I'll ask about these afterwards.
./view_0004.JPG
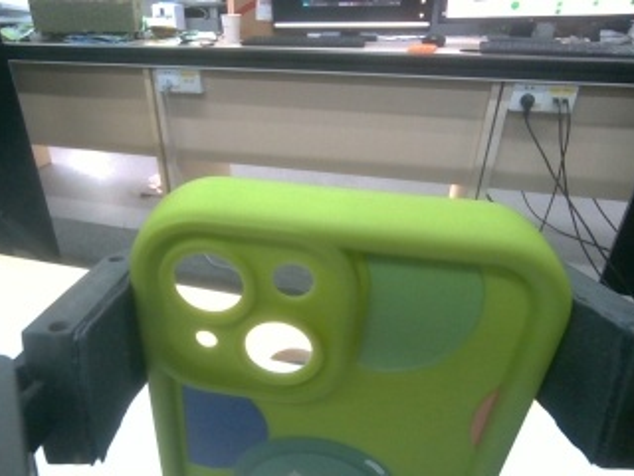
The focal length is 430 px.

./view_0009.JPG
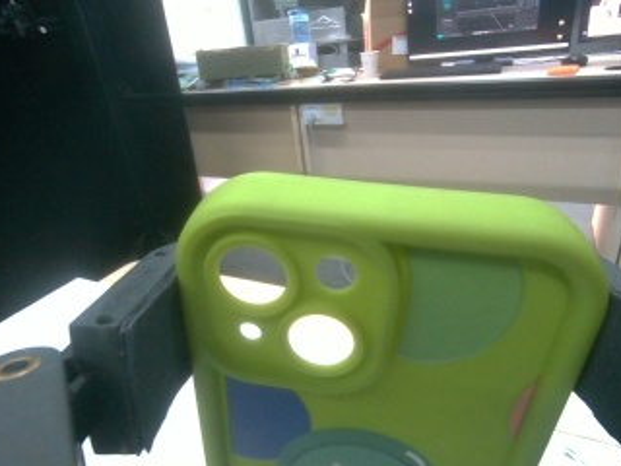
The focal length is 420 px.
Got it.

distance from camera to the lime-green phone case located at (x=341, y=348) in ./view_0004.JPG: 7.9 centimeters
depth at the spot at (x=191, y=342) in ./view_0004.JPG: 8.3 centimeters
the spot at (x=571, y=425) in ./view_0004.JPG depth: 8.1 centimeters
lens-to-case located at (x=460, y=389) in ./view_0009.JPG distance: 8.2 centimeters
